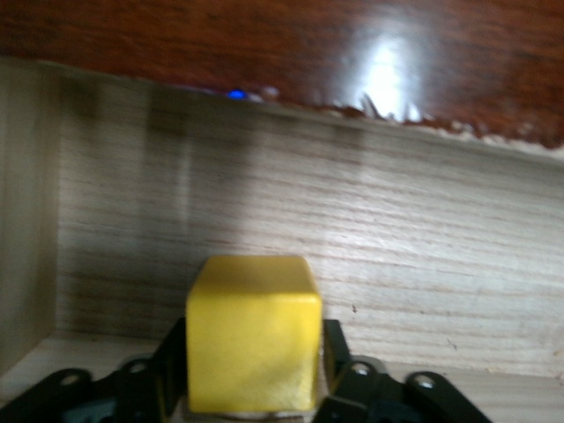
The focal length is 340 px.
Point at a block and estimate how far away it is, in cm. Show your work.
Location: (253, 306)
Edges: (187, 333), (320, 333)
Span in the image = 320 - 187 = 133 px
Real span ≈ 4.7 cm
Depth = focal length × real span / span in the image = 340 × 4.7 / 133 = 12.0 cm
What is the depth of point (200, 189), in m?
0.161
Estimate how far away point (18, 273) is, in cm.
13.9
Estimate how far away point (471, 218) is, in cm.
17.3
